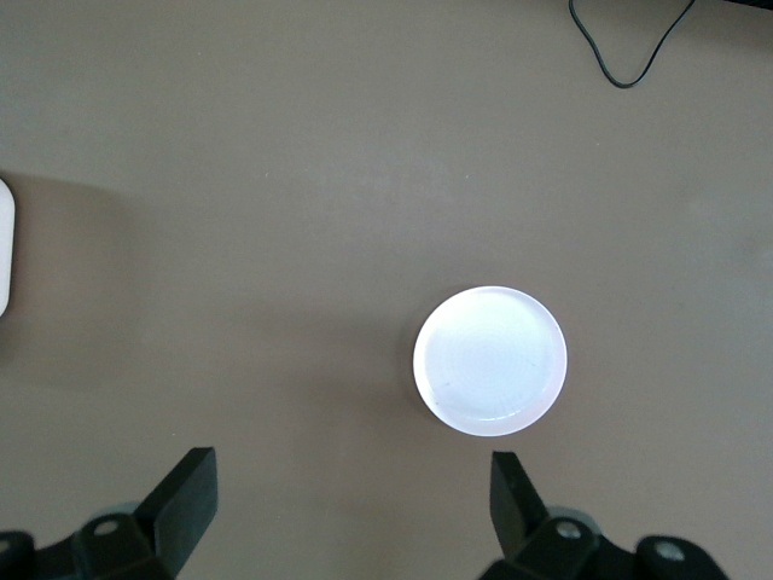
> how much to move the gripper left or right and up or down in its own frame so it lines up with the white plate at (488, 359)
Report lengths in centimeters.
right 13.7, down 7.2
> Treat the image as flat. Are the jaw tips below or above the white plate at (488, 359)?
below
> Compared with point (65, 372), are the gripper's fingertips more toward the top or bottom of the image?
bottom
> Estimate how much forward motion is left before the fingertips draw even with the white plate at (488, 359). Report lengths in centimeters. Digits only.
40.8
